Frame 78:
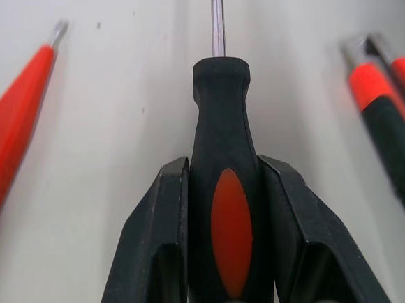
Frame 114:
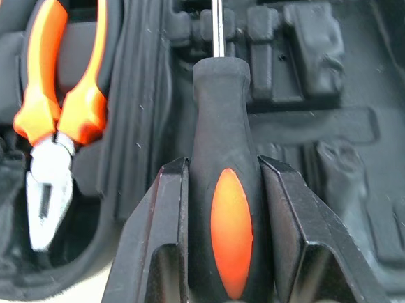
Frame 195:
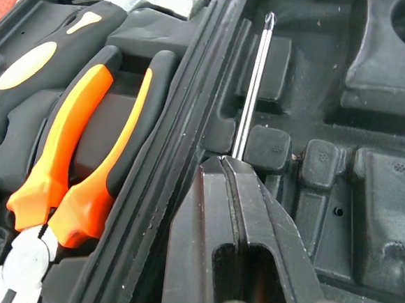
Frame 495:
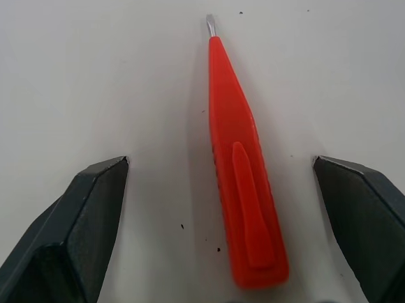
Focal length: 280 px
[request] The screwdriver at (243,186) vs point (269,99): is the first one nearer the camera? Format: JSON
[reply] {"estimate": true}
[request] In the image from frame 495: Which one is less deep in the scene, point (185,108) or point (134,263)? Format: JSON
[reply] {"estimate": "point (134,263)"}
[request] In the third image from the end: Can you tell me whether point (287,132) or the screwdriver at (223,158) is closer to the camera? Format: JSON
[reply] {"estimate": "screwdriver at (223,158)"}
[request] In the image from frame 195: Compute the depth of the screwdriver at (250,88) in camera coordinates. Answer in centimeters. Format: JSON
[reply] {"estimate_cm": 12.8}
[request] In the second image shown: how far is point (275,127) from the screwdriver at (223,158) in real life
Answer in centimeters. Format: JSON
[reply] {"estimate_cm": 5.7}
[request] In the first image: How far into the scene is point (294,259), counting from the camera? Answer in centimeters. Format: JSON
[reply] {"estimate_cm": 6.1}
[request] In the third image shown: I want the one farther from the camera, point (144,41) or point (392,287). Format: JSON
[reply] {"estimate": "point (144,41)"}
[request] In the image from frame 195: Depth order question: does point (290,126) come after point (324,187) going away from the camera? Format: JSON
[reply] {"estimate": true}
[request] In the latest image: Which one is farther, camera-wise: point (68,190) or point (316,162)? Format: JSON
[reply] {"estimate": "point (316,162)"}
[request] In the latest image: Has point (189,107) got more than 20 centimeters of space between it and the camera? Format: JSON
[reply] {"estimate": false}
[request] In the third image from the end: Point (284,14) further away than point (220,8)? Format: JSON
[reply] {"estimate": true}
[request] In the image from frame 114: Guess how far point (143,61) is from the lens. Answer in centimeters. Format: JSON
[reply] {"estimate_cm": 13.0}
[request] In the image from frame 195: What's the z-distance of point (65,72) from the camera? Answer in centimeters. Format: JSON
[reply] {"estimate_cm": 14.2}
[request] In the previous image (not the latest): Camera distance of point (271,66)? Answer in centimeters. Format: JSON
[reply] {"estimate_cm": 13.3}
